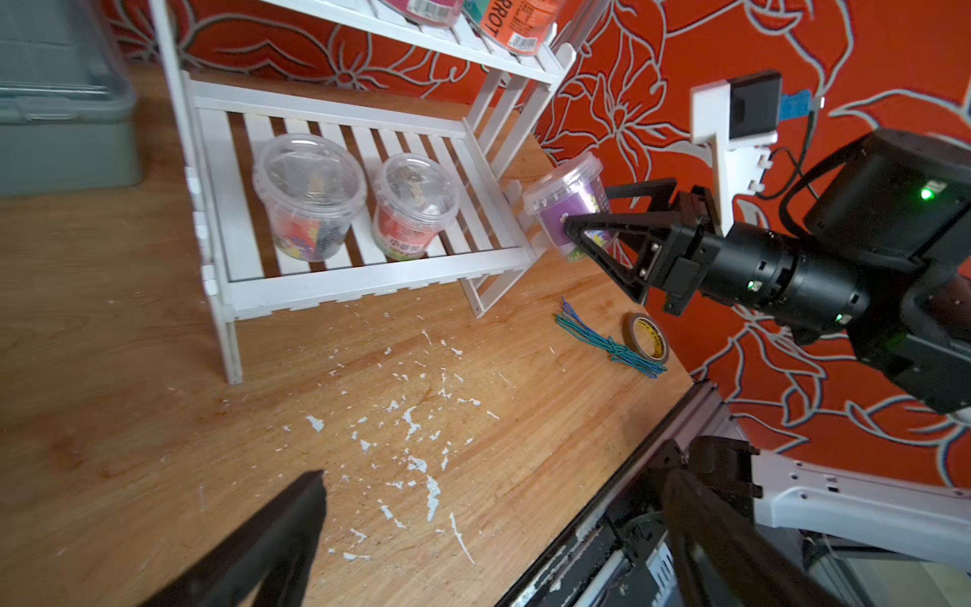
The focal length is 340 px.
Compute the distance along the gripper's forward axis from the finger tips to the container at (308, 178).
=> ~18.4 cm.
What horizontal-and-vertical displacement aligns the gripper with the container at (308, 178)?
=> Left by 12.7 cm, up by 4.8 cm.
